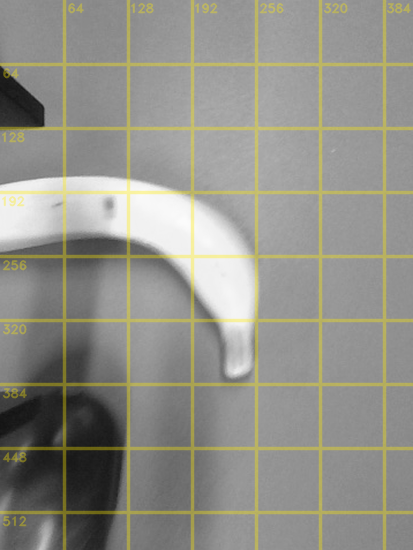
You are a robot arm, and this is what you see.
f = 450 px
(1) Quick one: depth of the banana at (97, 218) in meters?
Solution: 0.229 metres
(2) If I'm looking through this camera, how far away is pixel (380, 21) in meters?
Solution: 0.285 metres
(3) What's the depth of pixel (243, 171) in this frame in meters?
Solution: 0.270 metres
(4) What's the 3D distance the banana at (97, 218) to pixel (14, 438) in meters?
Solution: 0.113 metres
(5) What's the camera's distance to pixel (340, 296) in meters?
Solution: 0.258 metres
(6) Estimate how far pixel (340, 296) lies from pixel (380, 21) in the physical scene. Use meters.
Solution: 0.175 metres
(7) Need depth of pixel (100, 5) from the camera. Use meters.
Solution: 0.287 metres
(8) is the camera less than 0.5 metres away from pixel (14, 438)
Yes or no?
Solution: Yes
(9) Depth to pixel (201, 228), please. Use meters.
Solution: 0.231 metres
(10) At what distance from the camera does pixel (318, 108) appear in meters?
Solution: 0.276 metres
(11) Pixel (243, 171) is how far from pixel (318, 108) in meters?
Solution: 0.060 metres
